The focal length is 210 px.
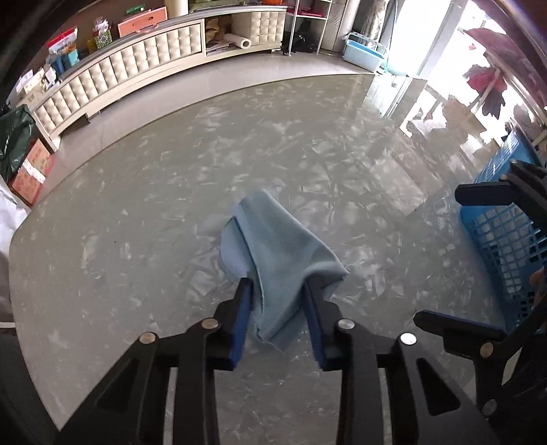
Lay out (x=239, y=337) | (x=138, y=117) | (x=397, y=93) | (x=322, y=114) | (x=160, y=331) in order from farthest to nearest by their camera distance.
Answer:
(x=138, y=117), (x=397, y=93), (x=322, y=114), (x=160, y=331), (x=239, y=337)

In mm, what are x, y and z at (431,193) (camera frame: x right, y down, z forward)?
(171, -40, 179)

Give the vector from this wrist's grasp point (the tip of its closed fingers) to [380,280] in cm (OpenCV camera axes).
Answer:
(7.7, 0.2, 0.5)

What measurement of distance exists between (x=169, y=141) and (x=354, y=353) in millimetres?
206

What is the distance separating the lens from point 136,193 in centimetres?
14.1

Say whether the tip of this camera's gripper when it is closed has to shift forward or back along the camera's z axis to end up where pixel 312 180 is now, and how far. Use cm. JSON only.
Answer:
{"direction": "forward", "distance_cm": 3.1}

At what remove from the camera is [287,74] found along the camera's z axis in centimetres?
98.1

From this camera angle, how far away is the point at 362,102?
228mm

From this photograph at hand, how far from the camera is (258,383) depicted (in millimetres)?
101

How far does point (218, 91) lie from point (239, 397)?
3.651ft

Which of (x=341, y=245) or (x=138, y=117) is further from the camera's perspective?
(x=138, y=117)

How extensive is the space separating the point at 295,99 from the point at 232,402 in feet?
0.94

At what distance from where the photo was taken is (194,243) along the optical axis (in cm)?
13.1

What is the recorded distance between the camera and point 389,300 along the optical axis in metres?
0.13

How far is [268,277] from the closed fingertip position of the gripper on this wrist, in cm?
1.6

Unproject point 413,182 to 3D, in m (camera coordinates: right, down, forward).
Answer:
(0.143, -0.048, 0.179)

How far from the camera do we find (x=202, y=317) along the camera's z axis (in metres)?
0.11

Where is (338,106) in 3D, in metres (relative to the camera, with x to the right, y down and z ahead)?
(0.077, -0.148, 0.213)

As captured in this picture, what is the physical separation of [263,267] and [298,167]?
90mm

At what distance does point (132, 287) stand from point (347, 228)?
6.27 inches

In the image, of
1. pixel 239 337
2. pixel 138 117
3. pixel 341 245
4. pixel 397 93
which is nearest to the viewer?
pixel 239 337

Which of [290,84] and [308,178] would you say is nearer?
[308,178]

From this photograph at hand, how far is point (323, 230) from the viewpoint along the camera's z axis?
0.14 m

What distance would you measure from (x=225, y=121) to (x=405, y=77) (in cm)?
46.5

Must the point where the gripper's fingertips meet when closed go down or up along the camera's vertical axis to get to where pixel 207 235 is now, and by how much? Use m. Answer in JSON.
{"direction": "up", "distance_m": 0.031}

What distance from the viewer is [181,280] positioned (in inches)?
4.77

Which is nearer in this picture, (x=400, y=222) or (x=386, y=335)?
(x=386, y=335)
